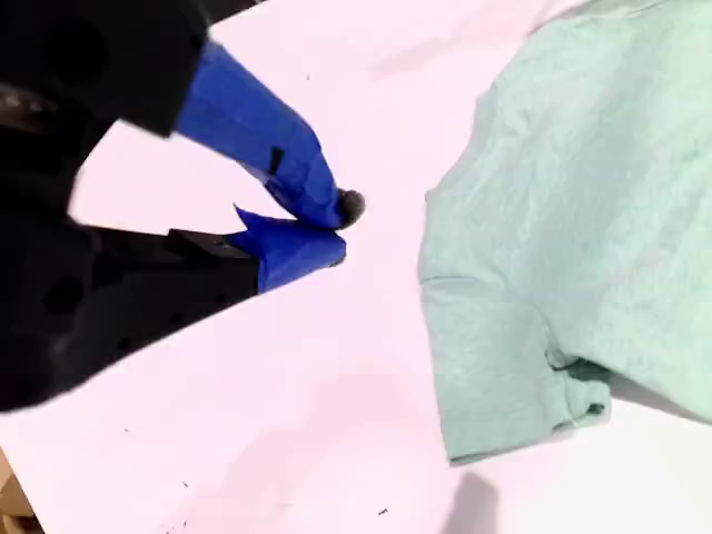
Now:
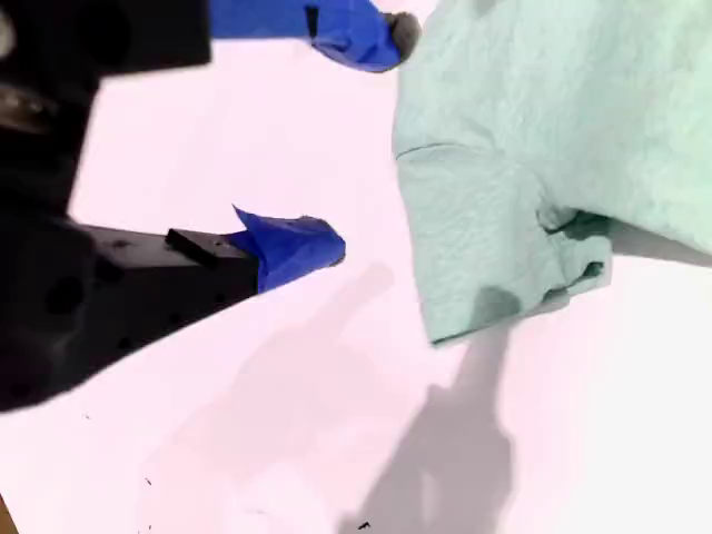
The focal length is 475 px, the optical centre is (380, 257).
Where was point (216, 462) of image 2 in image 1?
[249, 446]
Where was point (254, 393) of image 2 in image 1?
[285, 386]
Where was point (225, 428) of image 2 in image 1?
[257, 417]
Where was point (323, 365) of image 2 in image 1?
[347, 361]
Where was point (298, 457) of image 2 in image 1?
[324, 437]
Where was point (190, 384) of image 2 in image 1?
[225, 381]
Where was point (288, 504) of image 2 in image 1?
[315, 476]
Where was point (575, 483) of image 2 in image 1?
[549, 443]
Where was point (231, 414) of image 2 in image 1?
[264, 405]
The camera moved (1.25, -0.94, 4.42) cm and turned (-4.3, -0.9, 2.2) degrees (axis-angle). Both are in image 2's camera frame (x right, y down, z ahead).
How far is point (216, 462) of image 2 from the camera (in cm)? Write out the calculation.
Same point in image 1: (249, 446)
Lens distortion: too large to triangulate
Estimated depth ≈ 21.8 cm
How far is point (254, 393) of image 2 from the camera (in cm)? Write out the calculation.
Same point in image 1: (285, 386)
Lens distortion: too large to triangulate
Estimated depth ≈ 21.7 cm
